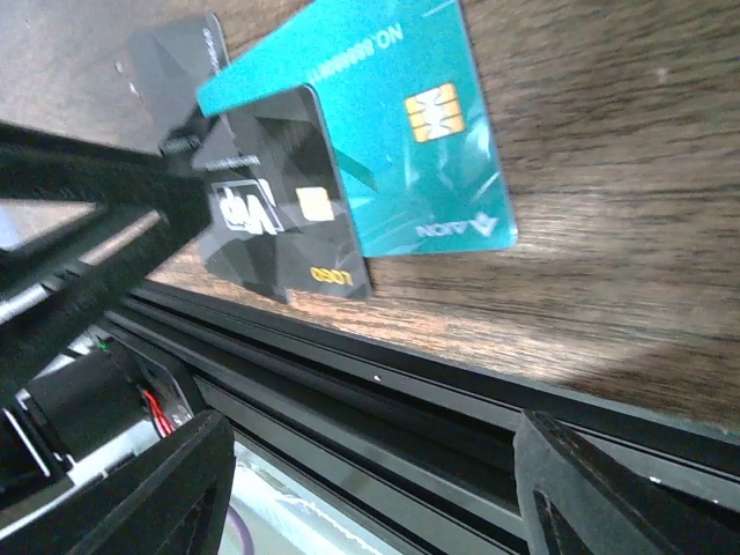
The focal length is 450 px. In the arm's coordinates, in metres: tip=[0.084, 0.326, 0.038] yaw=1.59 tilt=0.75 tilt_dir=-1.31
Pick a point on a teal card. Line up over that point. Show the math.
Teal card: pixel (386, 64)
Where the gripper would land: (448, 371)
Error right in the image: about -0.020 m
Error up in the image: about 0.067 m
Image right, in the arm's axes = (cos(yaw), sin(yaw)) = (cos(1.59), sin(1.59)) = (-0.019, 1.000)
Image up, in the arm's axes = (-sin(yaw), cos(yaw)) = (-1.000, -0.019)
Move = error right * image right + error up * image up = -0.020 * (-0.019, 1.000) + 0.067 * (-1.000, -0.019) = (-0.067, -0.021) m
Target = tip + move = (0.084, 0.326) + (-0.067, -0.021) = (0.017, 0.305) m
Distance to move = sqrt((-0.067)^2 + (-0.021)^2) = 0.070 m
Lined up to begin with (within 0.02 m)? 0.070 >= 0.02, so no
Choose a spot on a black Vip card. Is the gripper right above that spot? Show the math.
Black Vip card: pixel (281, 231)
Where the gripper would land: (448, 371)
Error right in the image: about -0.059 m
Error up in the image: about 0.018 m
Image right, in the arm's axes = (cos(yaw), sin(yaw)) = (cos(1.59), sin(1.59)) = (-0.019, 1.000)
Image up, in the arm's axes = (-sin(yaw), cos(yaw)) = (-1.000, -0.019)
Move = error right * image right + error up * image up = -0.059 * (-0.019, 1.000) + 0.018 * (-1.000, -0.019) = (-0.017, -0.059) m
Target = tip + move = (0.084, 0.326) + (-0.017, -0.059) = (0.067, 0.267) m
Distance to move = sqrt((-0.017)^2 + (-0.059)^2) = 0.061 m
Lined up (within 0.02 m)? 0.061 >= 0.02, so no
